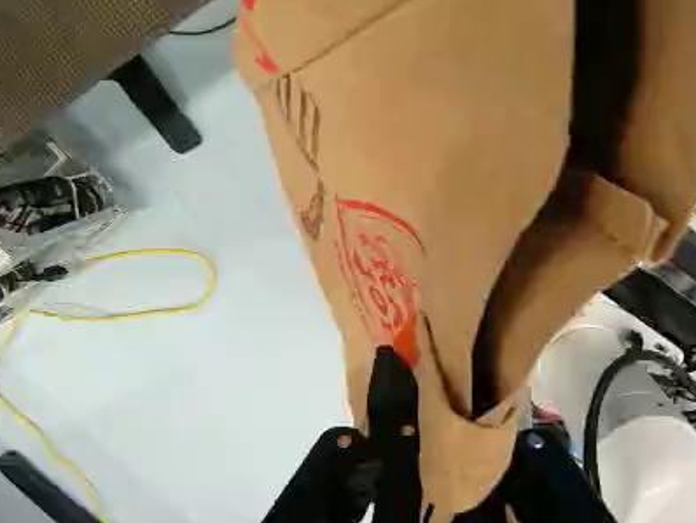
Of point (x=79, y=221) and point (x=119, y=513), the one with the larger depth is point (x=119, y=513).
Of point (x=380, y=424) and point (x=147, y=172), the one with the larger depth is point (x=147, y=172).
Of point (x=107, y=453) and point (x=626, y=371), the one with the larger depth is point (x=107, y=453).
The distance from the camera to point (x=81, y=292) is one hundred thirty-two centimetres.
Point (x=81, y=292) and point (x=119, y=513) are eighty-seven centimetres apart.
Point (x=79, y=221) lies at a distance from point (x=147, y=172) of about twenty-four centimetres.
